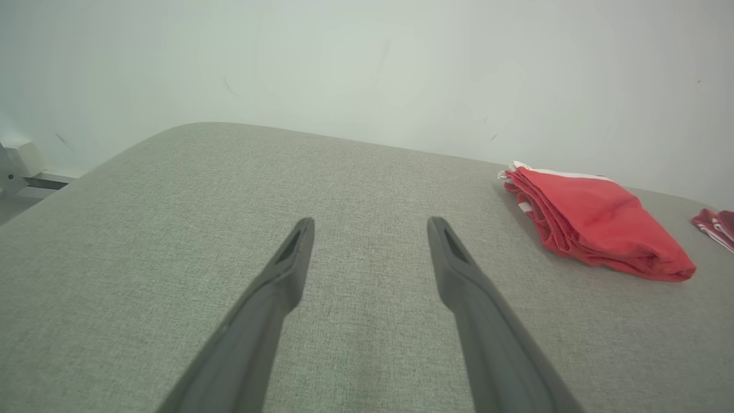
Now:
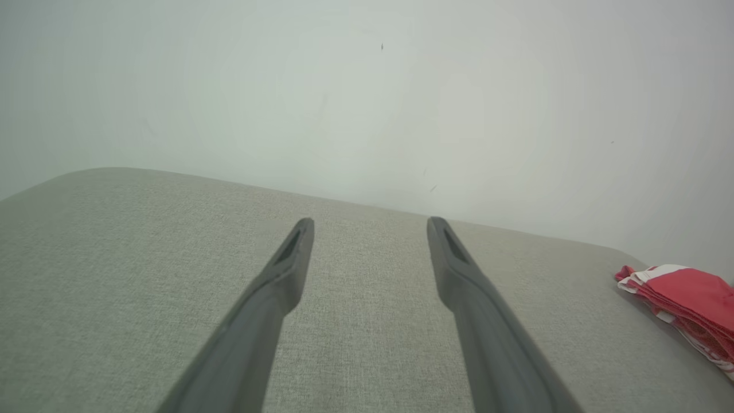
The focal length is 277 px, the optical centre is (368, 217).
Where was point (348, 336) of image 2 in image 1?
[427, 245]
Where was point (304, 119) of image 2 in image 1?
[366, 71]
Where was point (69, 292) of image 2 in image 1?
[202, 206]
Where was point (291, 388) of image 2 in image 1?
[384, 276]
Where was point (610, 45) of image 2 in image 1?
out of view
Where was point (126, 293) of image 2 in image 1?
[245, 207]
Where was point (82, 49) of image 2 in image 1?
[169, 17]
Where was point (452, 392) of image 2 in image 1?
[523, 292]
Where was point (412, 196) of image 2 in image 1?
[472, 146]
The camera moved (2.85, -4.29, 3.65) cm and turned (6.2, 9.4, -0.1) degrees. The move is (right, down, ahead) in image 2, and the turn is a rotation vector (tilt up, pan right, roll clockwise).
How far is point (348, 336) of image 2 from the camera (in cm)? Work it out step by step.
Same point in image 1: (427, 245)
Lens distortion: small
Corrected for the turn = (427, 245) rotated by (-6.2, -9.4, 0.1) degrees = (381, 275)
Parallax in y = 275 - 336 = -61 px
Pixels from centre = 275 - 217 = 58 px
Depth = (focal length * move down - pixels from centre * move ahead) / parallax = (277 * (-4.29) - 58 * 3.65) / (-61) = (-1188.33 - 211.7) / (-61) = -1400.03 / (-61) = 23.0 cm
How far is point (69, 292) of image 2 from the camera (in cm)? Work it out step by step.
Same point in image 1: (202, 206)
Lens distortion: too large to triangulate
Depth: about 20.3 cm
